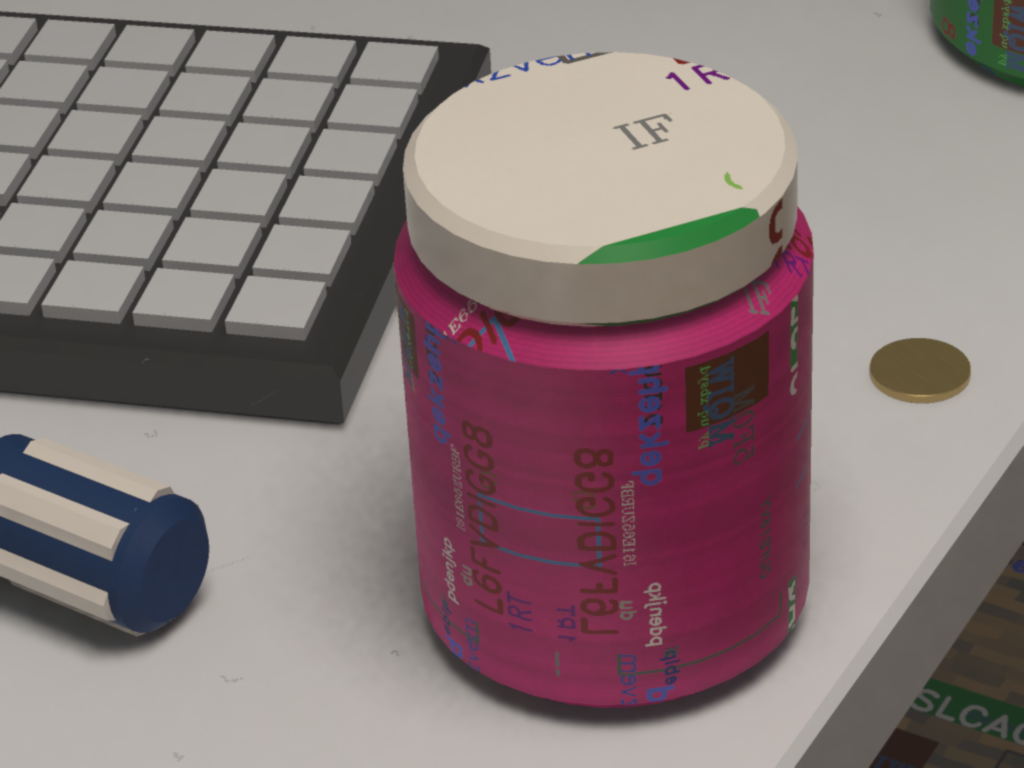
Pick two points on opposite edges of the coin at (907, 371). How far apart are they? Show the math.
True span ≈ 2.0 cm
Edges: (869, 371), (970, 371)
Apparent span = 970 - 869 = 101 px
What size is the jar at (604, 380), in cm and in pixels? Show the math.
True span ≈ 11.1 cm
Edges: (604, 52), (604, 707)
Apparent span = 707 - 52 = 655 px
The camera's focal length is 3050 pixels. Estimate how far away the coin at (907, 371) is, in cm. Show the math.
Distance = focal length · true span / apparent span = 3050 · 2.0 / 101 = 60.4 cm
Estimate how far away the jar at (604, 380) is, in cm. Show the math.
Distance = focal length · true span / apparent span = 3050 · 11.1 / 655 = 51.7 cm
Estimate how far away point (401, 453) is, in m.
0.586
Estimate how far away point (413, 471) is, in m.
0.520
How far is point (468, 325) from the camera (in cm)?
48.3
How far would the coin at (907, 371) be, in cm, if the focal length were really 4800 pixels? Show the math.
Distance = focal length · true span / apparent span = 4800 · 2.0 / 101 = 95.0 cm
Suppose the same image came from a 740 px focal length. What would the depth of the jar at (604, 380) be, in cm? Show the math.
Distance = focal length · true span / apparent span = 740 · 11.1 / 655 = 12.5 cm
